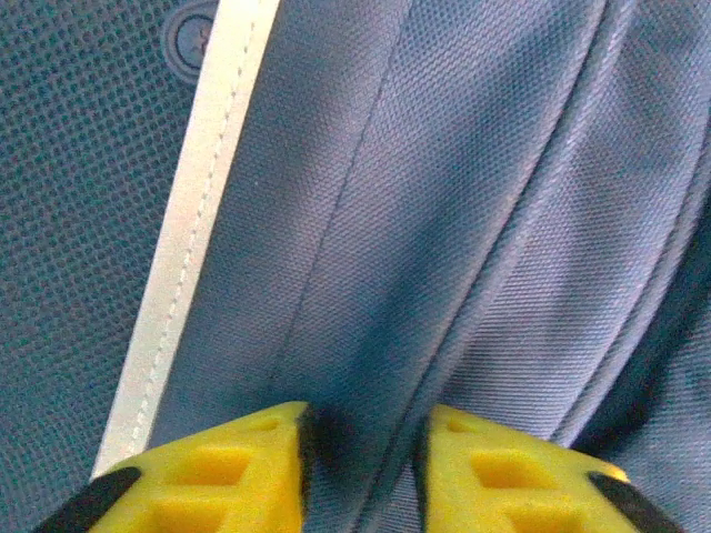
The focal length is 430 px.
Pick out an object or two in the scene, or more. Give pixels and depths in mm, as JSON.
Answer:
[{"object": "backpack fabric", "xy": [444, 222], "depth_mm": 78}]

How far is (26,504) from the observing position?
0.112m

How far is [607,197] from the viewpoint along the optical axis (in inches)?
3.26

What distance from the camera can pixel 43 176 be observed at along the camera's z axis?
0.091 meters

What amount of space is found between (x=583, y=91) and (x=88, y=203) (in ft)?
0.320

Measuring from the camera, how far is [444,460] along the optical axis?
6.6 cm

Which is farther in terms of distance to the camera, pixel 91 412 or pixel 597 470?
pixel 91 412

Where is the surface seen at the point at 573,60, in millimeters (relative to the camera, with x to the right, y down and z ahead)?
(35, -33, 69)

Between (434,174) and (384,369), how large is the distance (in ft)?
0.123

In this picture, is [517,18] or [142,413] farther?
[142,413]

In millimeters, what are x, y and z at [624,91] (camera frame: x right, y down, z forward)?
(49, -32, 78)

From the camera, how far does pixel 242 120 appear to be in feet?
0.265

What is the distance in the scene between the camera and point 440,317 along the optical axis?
3.05 inches

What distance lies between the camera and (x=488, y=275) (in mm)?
76

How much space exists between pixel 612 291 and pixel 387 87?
0.059 meters

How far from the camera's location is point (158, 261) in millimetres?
90
